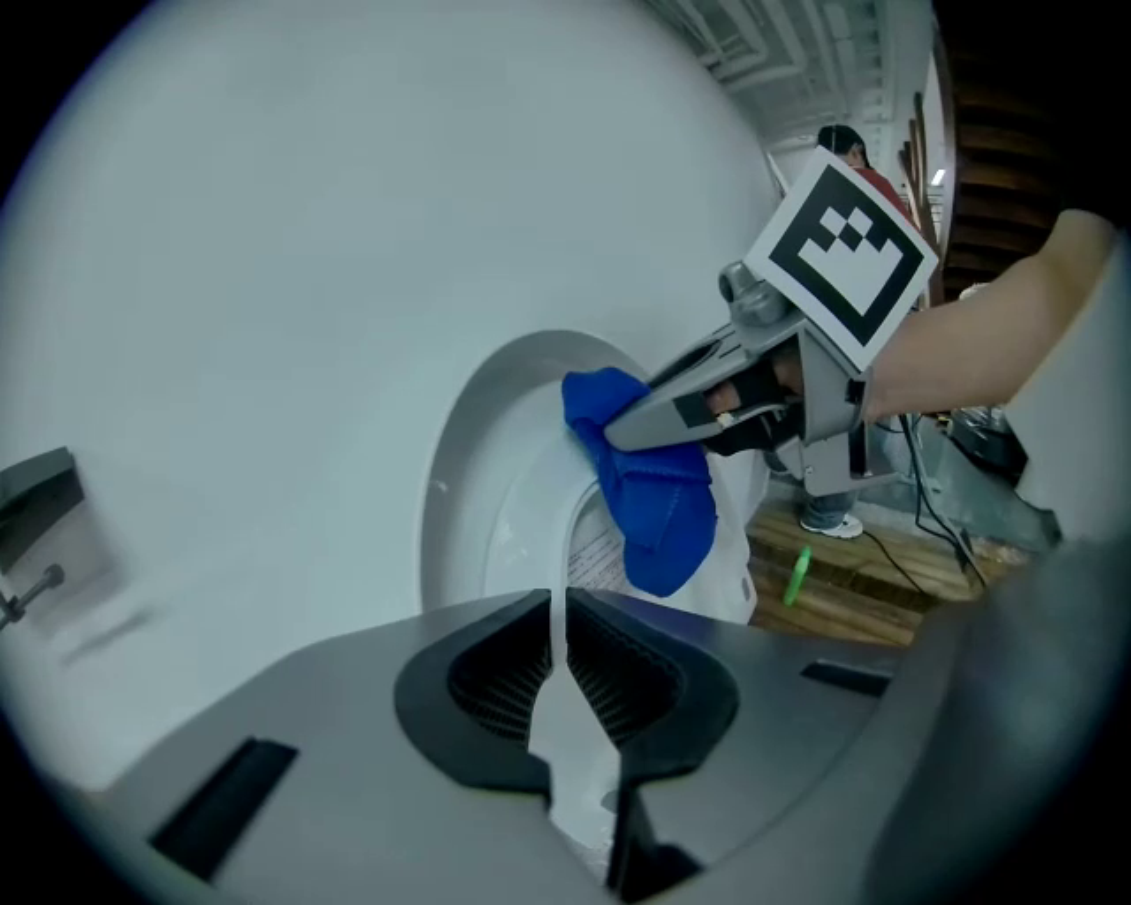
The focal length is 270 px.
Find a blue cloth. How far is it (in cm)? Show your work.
Position in the image: (658, 492)
Edge pixels: (603, 490), (701, 451)
Apparent size = sqrt((701 - 603)^2 + (490 - 451)^2) = 105 px
True size: about 7.2 cm
Distance = focal length * true size / apparent size = 270 * 7.2 / 105 = 18.5 cm
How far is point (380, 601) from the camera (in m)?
0.199
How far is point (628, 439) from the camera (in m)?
0.167
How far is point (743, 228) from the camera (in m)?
0.613
